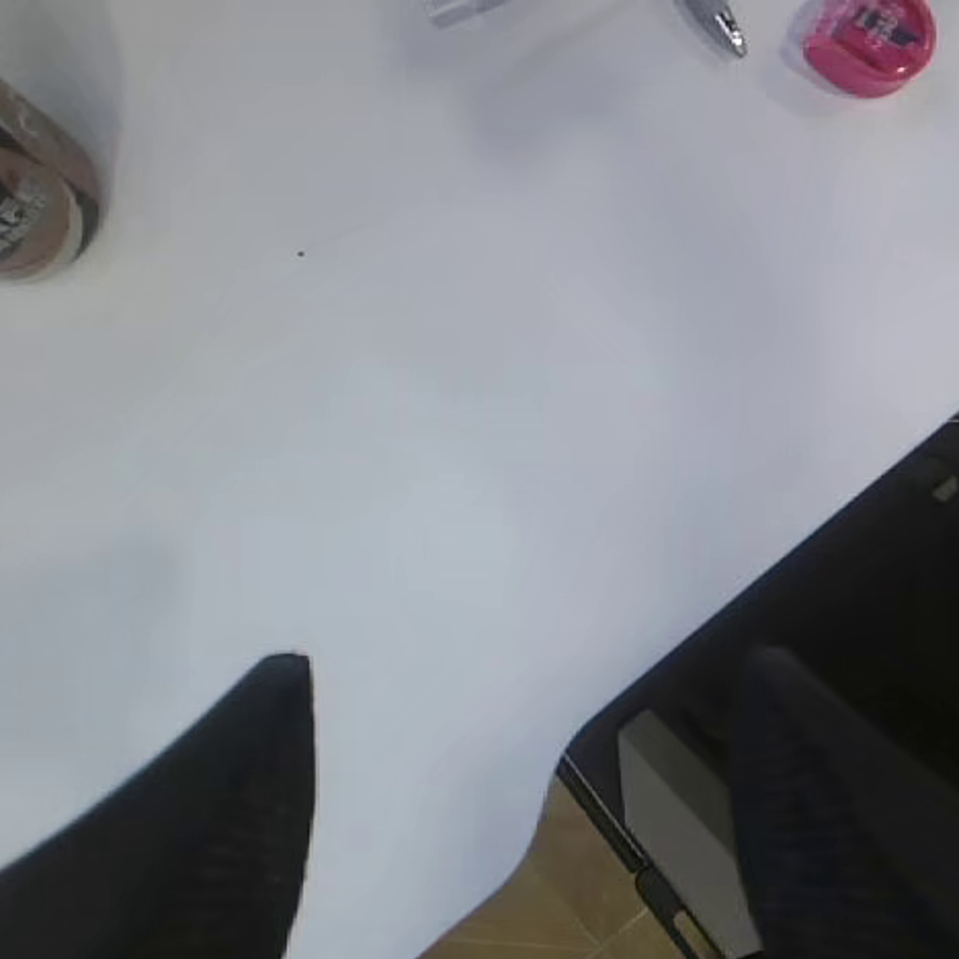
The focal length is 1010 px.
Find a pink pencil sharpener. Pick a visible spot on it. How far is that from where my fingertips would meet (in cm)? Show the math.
Where the fingertips would meet: at (524, 724), depth ≈ 12.0 cm
Pink pencil sharpener: at (865, 46), depth ≈ 35.1 cm
Ahead = object depth - fingertip depth = 35.1 - 12.0 = 23.1 cm
Right of the fingertips ≈ 12.2 cm
Down from the fingertips ≈ -17.4 cm
Total distance = √(ahead² + right² + down²) = √(23.1² + 12.2² + (-17.4)²) = 31.4 cm
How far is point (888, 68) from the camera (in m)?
0.351
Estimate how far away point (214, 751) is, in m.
0.093
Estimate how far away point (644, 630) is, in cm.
36.5
